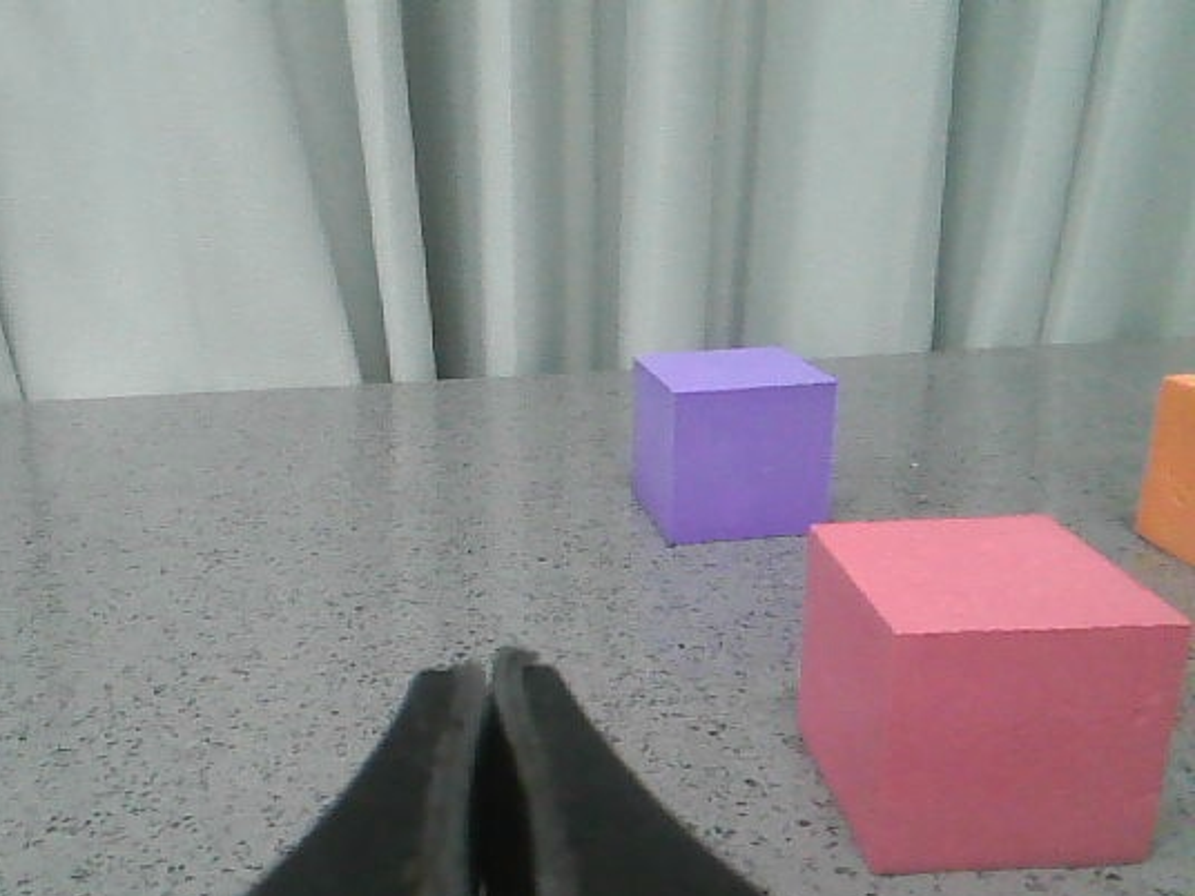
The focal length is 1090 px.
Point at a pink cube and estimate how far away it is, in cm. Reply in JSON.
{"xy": [988, 680], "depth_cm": 22.3}
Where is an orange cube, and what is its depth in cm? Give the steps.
Location: (1162, 518)
Edge pixels: (1166, 380), (1166, 549)
Size in pixels = 549 - 380 = 169 px
True size ≈ 6.0 cm
Depth = focal length · true size / size in pixels = 1090 · 6.0 / 169 = 38.7 cm
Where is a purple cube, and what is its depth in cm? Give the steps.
Location: (732, 422)
Edge pixels: (634, 445), (832, 445)
Size in pixels = 832 - 634 = 198 px
True size ≈ 7.8 cm
Depth = focal length · true size / size in pixels = 1090 · 7.8 / 198 = 42.9 cm
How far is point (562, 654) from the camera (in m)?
0.336
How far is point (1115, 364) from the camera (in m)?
0.629
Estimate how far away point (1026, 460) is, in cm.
48.4
